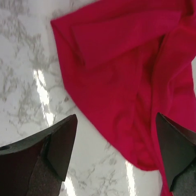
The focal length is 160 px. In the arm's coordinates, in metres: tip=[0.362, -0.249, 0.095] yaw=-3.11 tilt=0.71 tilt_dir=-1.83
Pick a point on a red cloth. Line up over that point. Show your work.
Red cloth: pixel (123, 69)
Where the gripper would land: (103, 101)
Offset right in the image ≈ 0.025 m
Offset up in the image ≈ 0.042 m
Image right, in the arm's axes = (cos(yaw), sin(yaw)) = (cos(-3.11), sin(-3.11)) = (-1.000, -0.032)
Image up, in the arm's axes = (-sin(yaw), cos(yaw)) = (0.032, -1.000)
Move = offset right * image right + offset up * image up = 0.025 * (-1.000, -0.032) + 0.042 * (0.032, -1.000) = (-0.024, -0.043) m
Goal = tip + move = (0.362, -0.249) + (-0.024, -0.043) = (0.338, -0.292) m
Length of the move = sqrt((-0.024)^2 + (-0.043)^2) = 0.049 m
Lined up before the move (within 0.02 m)? 0.049 >= 0.02, so no
